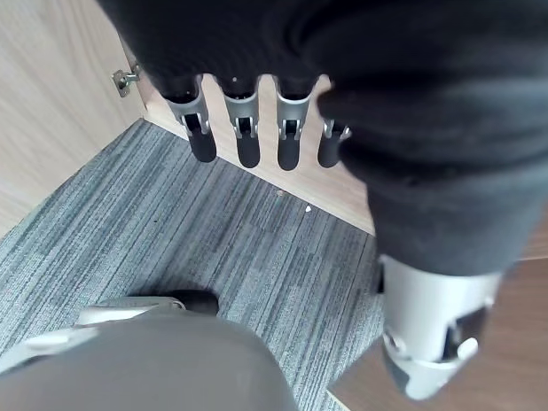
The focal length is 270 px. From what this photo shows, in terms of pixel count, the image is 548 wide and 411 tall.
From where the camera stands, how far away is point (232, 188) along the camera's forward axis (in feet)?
2.148

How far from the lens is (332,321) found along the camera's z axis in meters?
0.619

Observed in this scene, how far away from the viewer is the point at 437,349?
59mm

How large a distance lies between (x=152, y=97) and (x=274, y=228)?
0.395m

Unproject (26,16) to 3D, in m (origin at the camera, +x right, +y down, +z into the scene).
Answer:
(-0.274, -0.209, 0.302)

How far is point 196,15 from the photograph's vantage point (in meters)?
0.056

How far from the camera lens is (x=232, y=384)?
15.4 centimetres

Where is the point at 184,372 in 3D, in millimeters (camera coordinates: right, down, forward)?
(-51, 96, 154)

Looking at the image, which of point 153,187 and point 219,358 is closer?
point 219,358

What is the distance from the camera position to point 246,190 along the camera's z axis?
26.01 inches

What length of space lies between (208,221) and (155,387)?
0.494 meters

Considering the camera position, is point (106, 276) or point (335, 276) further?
point (335, 276)

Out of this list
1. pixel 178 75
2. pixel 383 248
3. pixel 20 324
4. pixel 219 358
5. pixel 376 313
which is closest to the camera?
pixel 383 248

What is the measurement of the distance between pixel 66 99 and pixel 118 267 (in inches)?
12.65

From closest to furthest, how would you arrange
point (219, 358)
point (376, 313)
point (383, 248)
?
1. point (383, 248)
2. point (219, 358)
3. point (376, 313)

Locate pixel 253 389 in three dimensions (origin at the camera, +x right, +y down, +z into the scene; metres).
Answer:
(-0.012, 0.108, 0.156)

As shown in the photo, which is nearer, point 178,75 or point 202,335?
point 178,75

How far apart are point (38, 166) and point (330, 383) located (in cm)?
69.9

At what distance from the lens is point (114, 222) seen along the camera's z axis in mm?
580

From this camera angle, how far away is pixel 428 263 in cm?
5.3

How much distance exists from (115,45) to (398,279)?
0.532 meters

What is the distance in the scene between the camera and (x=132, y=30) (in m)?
0.065

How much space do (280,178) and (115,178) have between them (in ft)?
1.209
